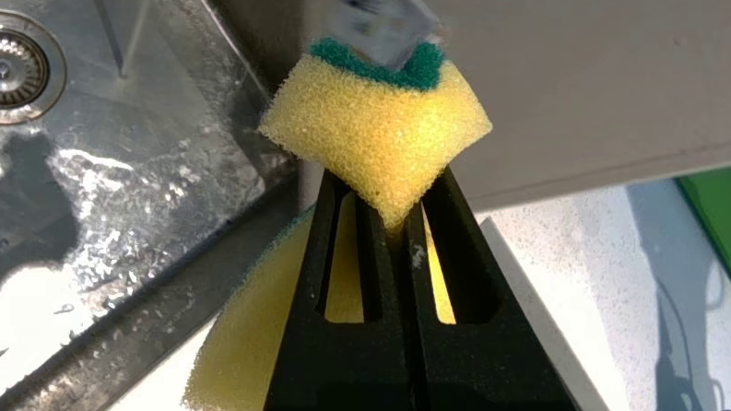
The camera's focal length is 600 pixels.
From the lens, the spot at 97,12 is about 23.7 inches away.
The spot at 151,163 is at a depth of 24.5 inches.
The distance between the camera and the spot at 64,254 comes out to 22.3 inches.
